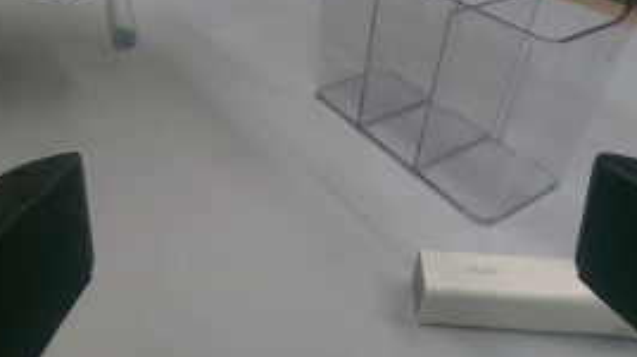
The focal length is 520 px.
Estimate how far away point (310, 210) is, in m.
0.224
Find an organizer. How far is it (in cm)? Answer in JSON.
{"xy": [545, 79], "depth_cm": 17.7}
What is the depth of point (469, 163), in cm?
21.3
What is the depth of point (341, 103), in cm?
27.9
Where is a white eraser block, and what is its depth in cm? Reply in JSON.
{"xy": [502, 291], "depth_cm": 16.8}
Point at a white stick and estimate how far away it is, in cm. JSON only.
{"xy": [120, 8], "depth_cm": 37.1}
